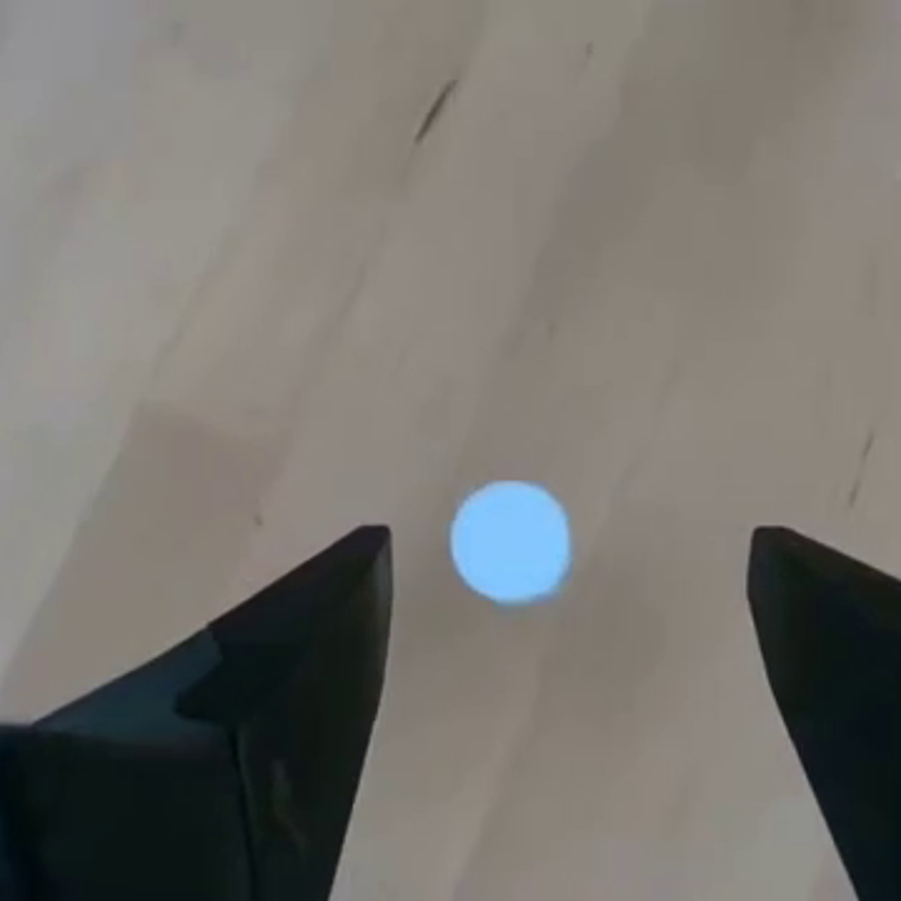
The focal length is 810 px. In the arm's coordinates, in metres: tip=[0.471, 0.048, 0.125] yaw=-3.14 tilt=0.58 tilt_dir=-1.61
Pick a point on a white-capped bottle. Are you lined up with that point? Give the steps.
White-capped bottle: at (511, 544)
Where the gripper would land: (536, 601)
Offset right in the image ~ -0.005 m
Offset up in the image ~ 0.012 m
Image right, in the arm's axes = (cos(yaw), sin(yaw)) = (cos(-3.14), sin(-3.14)) = (-1.000, -0.002)
Image up, in the arm's axes = (-sin(yaw), cos(yaw)) = (0.002, -1.000)
Move = offset right * image right + offset up * image up = -0.005 * (-1.000, -0.002) + 0.012 * (0.002, -1.000) = (0.005, -0.012) m
Goal = tip + move = (0.471, 0.048) + (0.005, -0.012) = (0.476, 0.036) m
Distance to move = sqrt(0.005**2 + (-0.012)**2) = 0.013 m
Lined up (within 0.02 m)? 0.013 < 0.02, so yes
